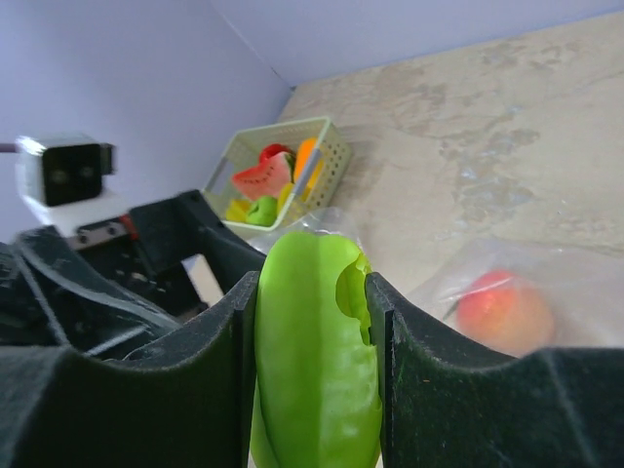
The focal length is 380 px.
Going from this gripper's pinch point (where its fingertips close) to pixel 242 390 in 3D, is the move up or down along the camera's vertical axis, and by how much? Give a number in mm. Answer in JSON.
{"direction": "down", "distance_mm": 26}

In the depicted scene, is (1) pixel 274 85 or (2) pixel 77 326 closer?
(2) pixel 77 326

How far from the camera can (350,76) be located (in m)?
0.786

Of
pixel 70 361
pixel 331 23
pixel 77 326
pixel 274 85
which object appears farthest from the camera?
pixel 274 85

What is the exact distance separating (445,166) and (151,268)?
395mm

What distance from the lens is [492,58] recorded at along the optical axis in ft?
1.813

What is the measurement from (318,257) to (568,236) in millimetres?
337

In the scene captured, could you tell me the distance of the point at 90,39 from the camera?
2.208 ft

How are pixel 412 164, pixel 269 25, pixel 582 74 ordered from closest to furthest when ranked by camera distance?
pixel 582 74
pixel 412 164
pixel 269 25

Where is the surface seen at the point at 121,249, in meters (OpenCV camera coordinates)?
(-0.139, 0.007, 0.268)

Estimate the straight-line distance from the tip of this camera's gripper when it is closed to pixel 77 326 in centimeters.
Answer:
15.1

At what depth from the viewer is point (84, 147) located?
0.815 feet

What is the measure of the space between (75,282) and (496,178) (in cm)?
43.5

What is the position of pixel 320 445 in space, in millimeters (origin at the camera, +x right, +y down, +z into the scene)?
(0, 57, 106)

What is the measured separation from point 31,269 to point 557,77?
56.4 centimetres

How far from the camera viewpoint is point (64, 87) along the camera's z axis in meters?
0.659

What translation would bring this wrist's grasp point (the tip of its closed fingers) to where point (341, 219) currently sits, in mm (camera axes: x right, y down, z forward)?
(36, -45, 423)

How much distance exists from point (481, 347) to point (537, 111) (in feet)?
1.586

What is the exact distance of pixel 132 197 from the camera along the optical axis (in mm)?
755

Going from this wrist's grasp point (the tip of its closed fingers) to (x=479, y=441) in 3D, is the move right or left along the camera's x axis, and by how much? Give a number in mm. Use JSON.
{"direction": "right", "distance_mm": 24}

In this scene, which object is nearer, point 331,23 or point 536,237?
point 536,237

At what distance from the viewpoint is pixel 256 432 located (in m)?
0.116

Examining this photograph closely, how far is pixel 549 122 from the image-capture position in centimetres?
44.4

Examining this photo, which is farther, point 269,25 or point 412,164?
point 269,25

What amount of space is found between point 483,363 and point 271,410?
6.7 cm

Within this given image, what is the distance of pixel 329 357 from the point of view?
11.6cm

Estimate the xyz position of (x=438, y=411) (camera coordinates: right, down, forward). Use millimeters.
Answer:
(20, 29, 63)
